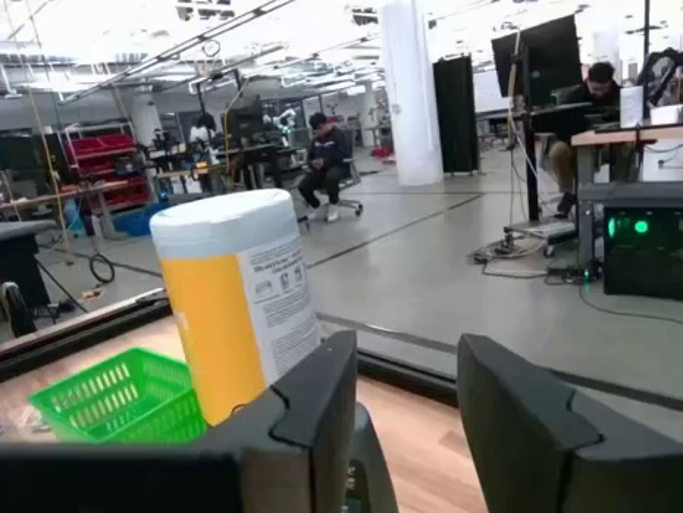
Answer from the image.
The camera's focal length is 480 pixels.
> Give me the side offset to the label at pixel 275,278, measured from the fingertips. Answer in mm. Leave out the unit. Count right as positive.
-73
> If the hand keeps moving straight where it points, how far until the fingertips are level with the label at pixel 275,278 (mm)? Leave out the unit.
223
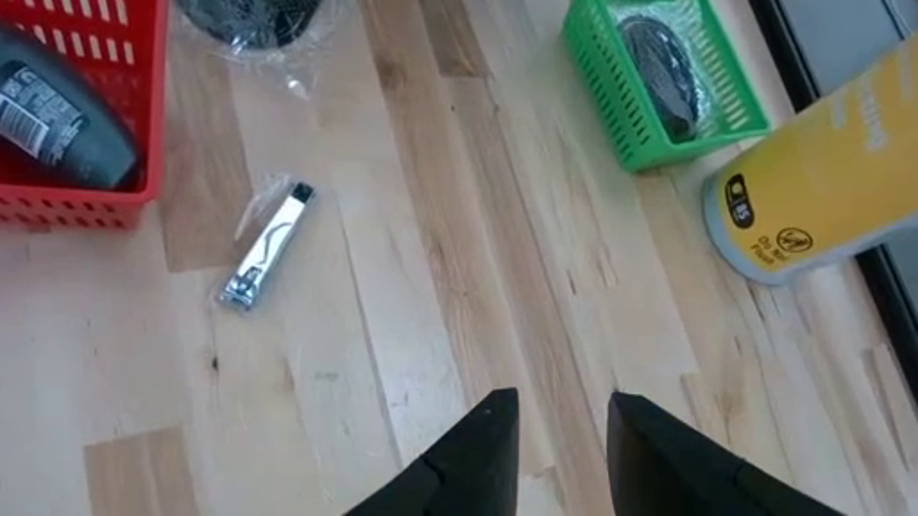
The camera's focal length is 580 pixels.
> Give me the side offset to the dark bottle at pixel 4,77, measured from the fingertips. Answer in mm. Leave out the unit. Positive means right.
-214
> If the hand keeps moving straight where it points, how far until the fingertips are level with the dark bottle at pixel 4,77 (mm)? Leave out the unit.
155
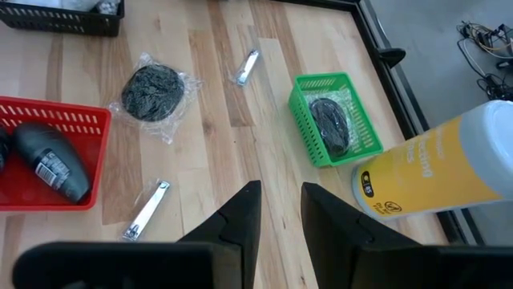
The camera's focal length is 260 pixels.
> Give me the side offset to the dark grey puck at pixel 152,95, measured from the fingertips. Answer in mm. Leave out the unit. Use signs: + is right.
-160
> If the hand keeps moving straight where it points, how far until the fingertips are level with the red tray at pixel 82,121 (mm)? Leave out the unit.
197
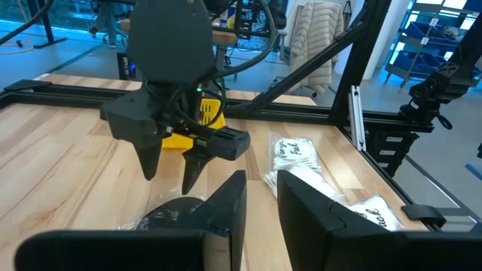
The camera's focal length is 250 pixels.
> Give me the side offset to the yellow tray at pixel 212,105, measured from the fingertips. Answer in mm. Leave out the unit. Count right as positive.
-74
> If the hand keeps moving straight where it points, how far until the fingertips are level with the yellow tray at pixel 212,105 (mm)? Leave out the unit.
395
